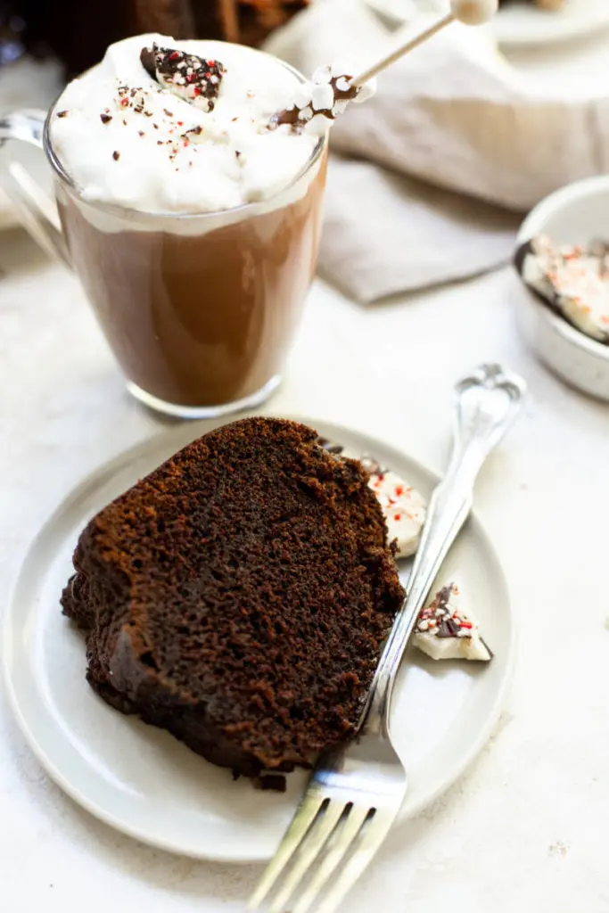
Find the distance between the chocolate-dipped bark piece at <185, 74> and the hot chocolate at <191, 214>. Give it in inches. Tell me briefly.

Roughly 1.9 in in a straight line.

How long is the ornate fork handle at <446, 515> in actual size? Give it in inches. Tell me briefly.

Around 5.0 in, longest side.

What's the actual width across the slice of chocolate bundt cake at <240, 596>? Give it in inches. Tell me briefly.

4.0 in wide.

Set the gripper width for the hot chocolate at <191, 214>: how wide is it? Give it in inches. Tell me briefly.

Something like 3.2 in.

Let me know the depth of the ornate fork handle at <446, 515>. Give it in inches. Tell me briefly.

It's 17.4 in away.

How long does the chocolate-dipped bark piece at <185, 74> measure from end to end? Give it in inches. Tell me briefly.

Around 1.1 in long.

